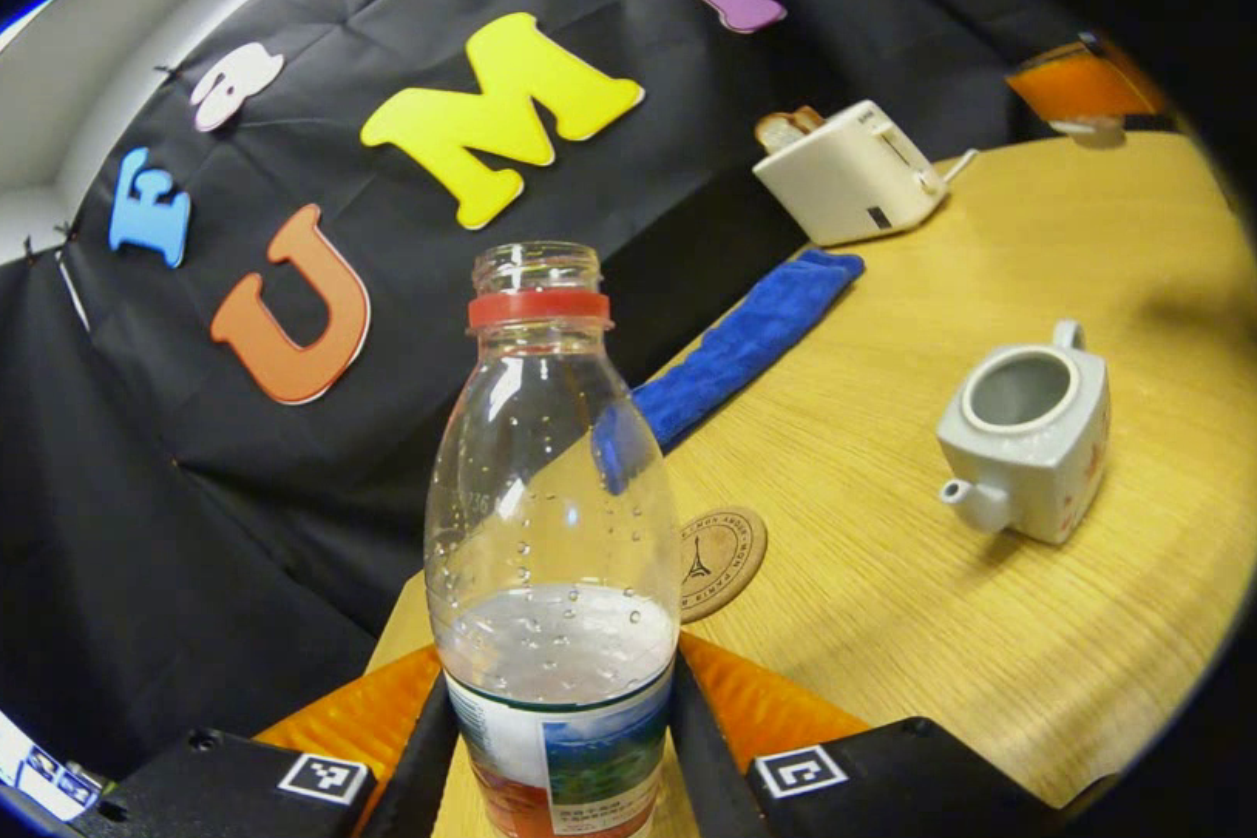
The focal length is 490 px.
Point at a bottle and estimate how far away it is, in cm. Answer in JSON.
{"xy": [553, 542], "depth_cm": 9.1}
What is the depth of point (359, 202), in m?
0.589
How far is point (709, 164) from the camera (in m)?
0.543
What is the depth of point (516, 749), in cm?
8.9
